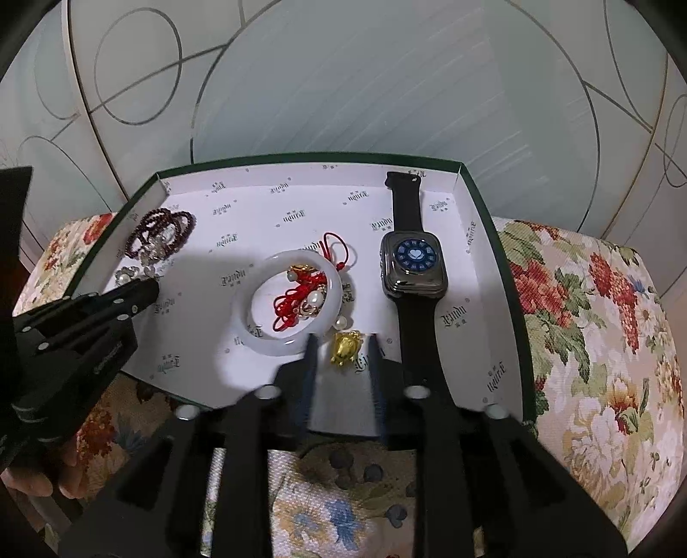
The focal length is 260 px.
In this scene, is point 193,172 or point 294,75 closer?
point 294,75

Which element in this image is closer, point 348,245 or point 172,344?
point 172,344

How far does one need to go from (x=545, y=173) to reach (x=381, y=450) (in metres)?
0.290

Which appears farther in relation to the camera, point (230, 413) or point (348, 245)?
point (348, 245)

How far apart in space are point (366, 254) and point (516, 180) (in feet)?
0.617

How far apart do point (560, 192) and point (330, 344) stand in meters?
0.294

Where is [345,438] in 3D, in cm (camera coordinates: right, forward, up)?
(0.1, 11.2, -7.9)

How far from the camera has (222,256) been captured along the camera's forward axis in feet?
0.610

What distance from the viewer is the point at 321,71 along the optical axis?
16.7cm

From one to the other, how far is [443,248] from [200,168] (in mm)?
241

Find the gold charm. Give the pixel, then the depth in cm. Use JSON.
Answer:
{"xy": [346, 347], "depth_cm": 13.6}

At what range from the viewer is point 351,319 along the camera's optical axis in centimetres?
15.2

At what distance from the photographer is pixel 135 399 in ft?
0.384

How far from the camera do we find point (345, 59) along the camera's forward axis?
157mm

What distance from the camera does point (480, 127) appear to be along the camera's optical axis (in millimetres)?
185

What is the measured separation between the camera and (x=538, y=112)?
0.155 meters

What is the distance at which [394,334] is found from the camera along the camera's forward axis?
145mm

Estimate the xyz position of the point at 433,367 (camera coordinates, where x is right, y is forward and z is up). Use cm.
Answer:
(4.8, 12.8, -4.8)
